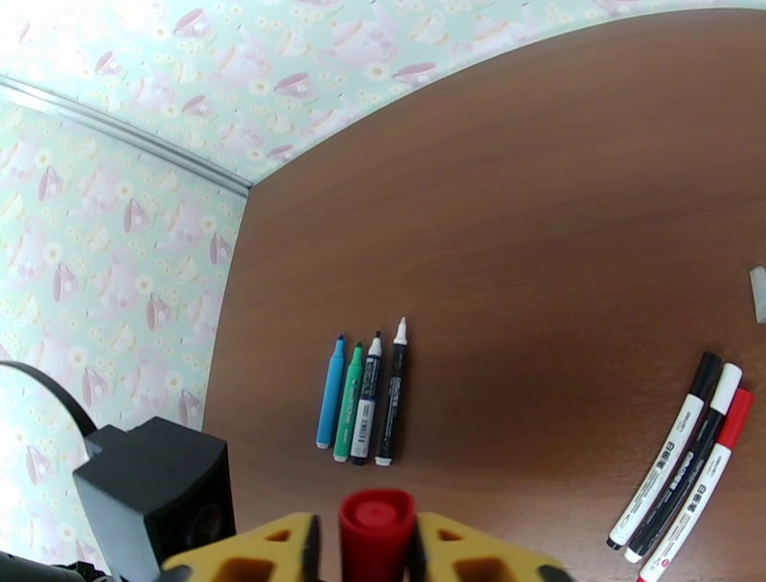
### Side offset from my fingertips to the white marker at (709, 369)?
The left/right gap between the gripper fingers and the white marker at (709, 369) measures 0.214 meters to the right.

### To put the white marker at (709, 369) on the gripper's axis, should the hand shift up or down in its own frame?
In the tool frame, pointing straight at the white marker at (709, 369) requires the gripper to move down.

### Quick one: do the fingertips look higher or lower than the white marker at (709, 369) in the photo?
In the photo, the fingertips appear lower than the white marker at (709, 369).

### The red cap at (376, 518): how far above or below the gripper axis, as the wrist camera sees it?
To bring the jaws onto the red cap at (376, 518) vertically in the wrist view, the gripper should travel 0.013 meters up.

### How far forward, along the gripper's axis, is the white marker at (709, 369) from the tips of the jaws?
Measured along the approach axis, the fingertips are short of the white marker at (709, 369) by 0.093 meters.

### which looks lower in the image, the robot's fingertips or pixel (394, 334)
In the image, the robot's fingertips appear lower than pixel (394, 334).

